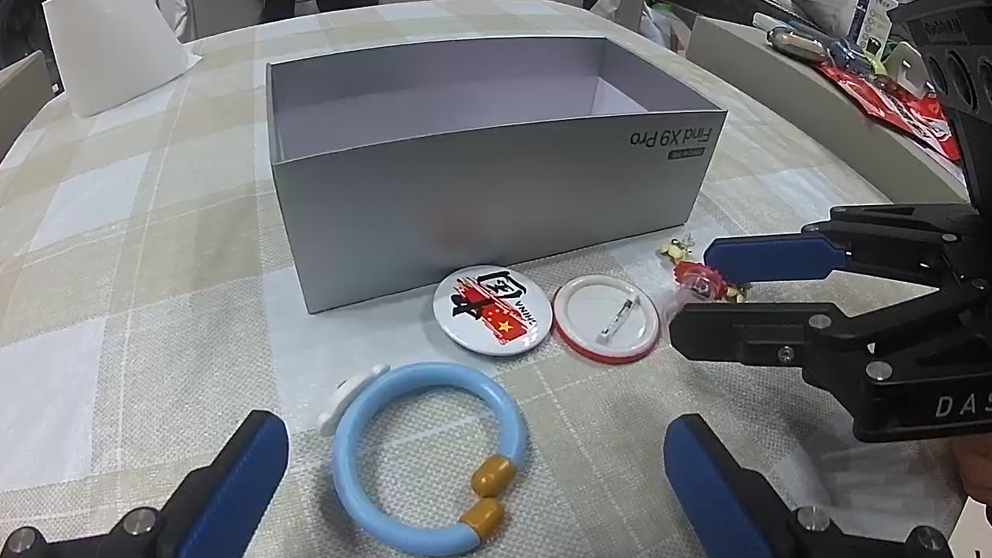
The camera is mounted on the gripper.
Prompt: In terms of actual size, which is smaller: the round badge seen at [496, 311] or the grey box seen at [427, 160]?
Response: round badge

Prompt: For the white paper roll to end up at the round badge, does it shift right or left?
Response: right

Prompt: In the picture, would the white paper roll be moved right or left to get to the grey box seen at [427, 160]?
Response: right

Prompt: Quick one: is the white paper roll closer to the lens than the round badge, or farther?
Response: farther

Prompt: Relative to the grey box seen at [427, 160], is the white paper roll farther from or closer to the camera?
Response: farther

